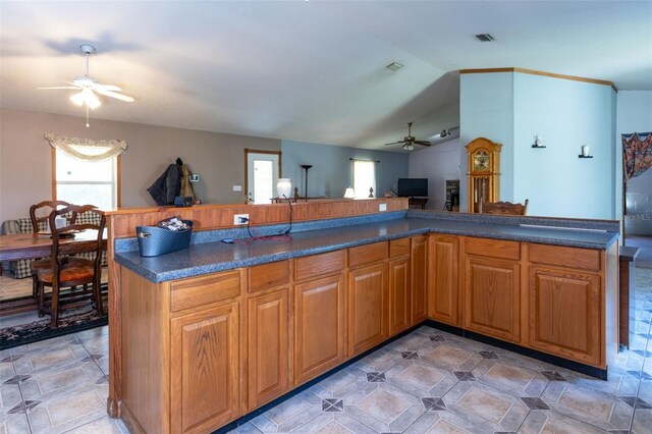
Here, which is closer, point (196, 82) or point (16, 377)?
point (16, 377)

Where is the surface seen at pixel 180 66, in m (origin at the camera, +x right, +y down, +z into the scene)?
(-1.70, -1.76, 4.31)

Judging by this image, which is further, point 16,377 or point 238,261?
point 16,377

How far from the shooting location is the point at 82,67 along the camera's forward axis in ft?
13.6

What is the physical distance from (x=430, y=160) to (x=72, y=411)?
10.7m

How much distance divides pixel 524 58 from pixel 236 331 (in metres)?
4.66

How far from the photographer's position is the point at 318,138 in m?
8.36

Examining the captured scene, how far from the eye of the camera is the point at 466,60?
15.5ft

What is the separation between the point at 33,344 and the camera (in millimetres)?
2830

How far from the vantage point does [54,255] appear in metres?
3.07

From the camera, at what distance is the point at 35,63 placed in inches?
156

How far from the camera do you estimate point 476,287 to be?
9.04 feet

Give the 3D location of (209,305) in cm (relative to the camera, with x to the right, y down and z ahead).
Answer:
(-52, 39, 163)

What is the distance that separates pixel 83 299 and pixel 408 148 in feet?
21.8

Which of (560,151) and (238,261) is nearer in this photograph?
(238,261)

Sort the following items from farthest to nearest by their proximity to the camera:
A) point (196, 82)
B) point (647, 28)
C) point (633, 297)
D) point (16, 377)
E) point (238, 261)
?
point (196, 82) > point (647, 28) > point (633, 297) > point (16, 377) > point (238, 261)

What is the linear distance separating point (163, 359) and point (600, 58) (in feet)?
18.0

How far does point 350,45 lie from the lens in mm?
4129

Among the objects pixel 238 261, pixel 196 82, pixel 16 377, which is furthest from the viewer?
pixel 196 82

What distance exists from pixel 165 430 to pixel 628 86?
7.49 m

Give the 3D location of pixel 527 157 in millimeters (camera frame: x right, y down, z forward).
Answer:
(2783, -824, 5086)

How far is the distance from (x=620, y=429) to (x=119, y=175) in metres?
6.62

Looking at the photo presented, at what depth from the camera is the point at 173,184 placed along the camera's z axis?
6.30m
